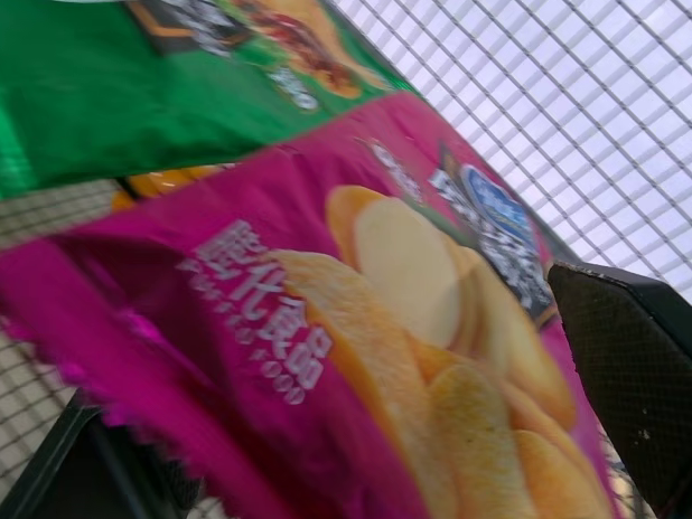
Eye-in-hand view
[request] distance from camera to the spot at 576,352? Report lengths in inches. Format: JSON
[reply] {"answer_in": 3.6}
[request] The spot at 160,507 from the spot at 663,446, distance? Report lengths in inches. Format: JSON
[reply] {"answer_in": 2.9}
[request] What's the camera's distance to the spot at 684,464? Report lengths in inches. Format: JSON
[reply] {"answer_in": 2.5}
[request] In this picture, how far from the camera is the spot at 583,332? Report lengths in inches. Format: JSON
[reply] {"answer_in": 3.5}
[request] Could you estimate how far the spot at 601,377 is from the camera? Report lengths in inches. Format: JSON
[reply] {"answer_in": 3.2}
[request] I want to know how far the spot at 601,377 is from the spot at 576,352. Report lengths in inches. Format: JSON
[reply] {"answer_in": 0.4}
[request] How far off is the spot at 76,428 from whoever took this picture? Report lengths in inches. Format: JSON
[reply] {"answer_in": 2.4}
